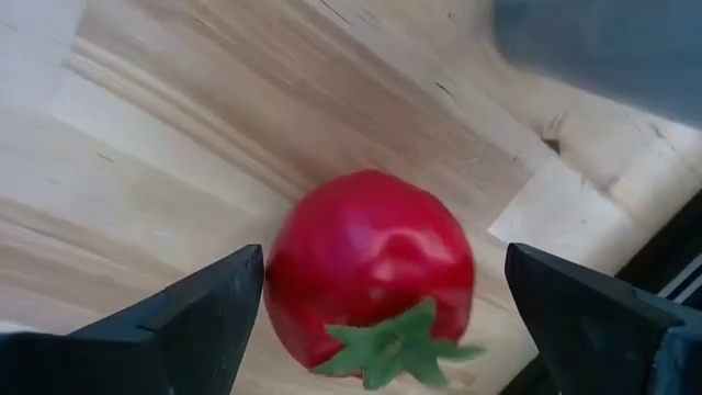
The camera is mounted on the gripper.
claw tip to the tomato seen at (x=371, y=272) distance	15 mm
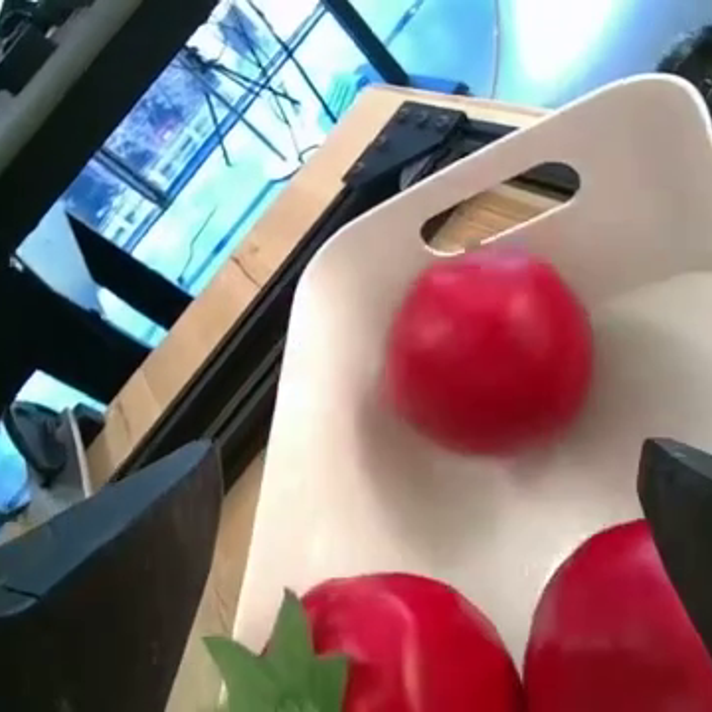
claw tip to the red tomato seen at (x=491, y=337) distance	83 mm
